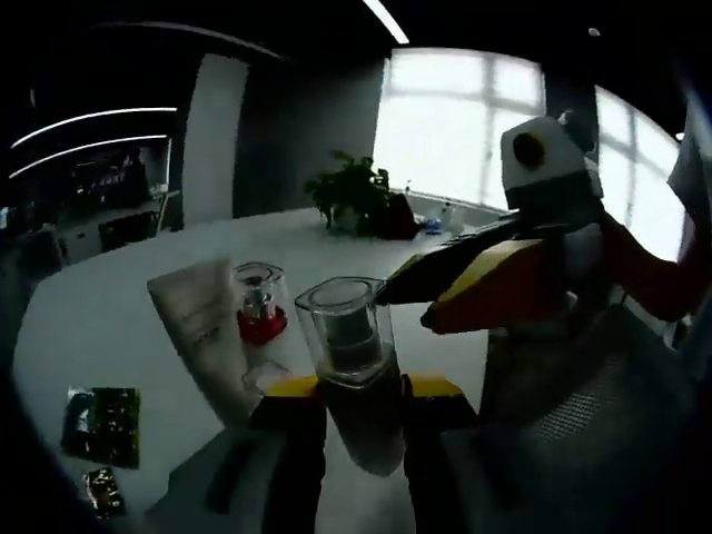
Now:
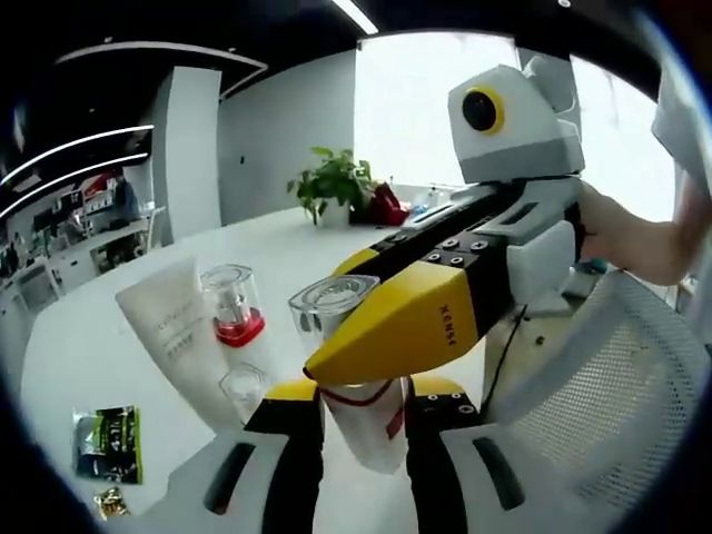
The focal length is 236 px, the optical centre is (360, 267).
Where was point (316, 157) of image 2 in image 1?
[336, 161]
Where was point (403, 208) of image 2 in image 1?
[416, 220]
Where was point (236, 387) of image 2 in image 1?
[258, 383]
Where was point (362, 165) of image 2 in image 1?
[380, 174]
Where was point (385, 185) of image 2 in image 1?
[401, 195]
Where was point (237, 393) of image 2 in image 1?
[258, 388]
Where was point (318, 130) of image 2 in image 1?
[340, 134]
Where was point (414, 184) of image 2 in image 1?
[429, 197]
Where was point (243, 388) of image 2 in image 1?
[264, 384]
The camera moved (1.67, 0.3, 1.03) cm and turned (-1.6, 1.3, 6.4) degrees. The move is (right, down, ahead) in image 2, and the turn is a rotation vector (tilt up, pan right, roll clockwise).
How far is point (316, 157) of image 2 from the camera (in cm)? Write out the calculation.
In image 1: (336, 161)
Lens distortion: too large to triangulate
Depth by eye ≈ 252.5 cm
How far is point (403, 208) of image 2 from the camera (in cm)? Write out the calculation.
In image 1: (416, 220)
Lens distortion: small
With the camera's turn undone = (416, 220) rotated by (1.6, -1.3, -6.4) degrees = (405, 208)
Shift in x = 405 - 403 = 2 px, too small to triangulate
Depth by eye ≈ 102.0 cm
